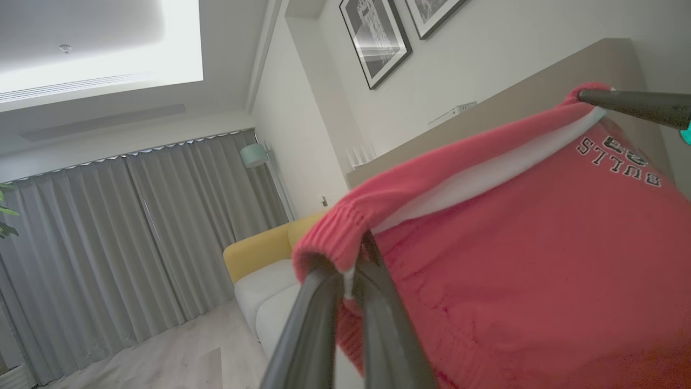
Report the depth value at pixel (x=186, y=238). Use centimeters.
Approximately 315.5 cm

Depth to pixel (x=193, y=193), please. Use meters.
Approximately 3.253 m

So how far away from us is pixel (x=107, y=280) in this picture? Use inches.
Approximately 108.7 in

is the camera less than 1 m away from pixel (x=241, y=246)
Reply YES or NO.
NO

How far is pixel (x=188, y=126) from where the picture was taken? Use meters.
Approximately 3.296 m

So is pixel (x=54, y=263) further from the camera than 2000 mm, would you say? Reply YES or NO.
YES

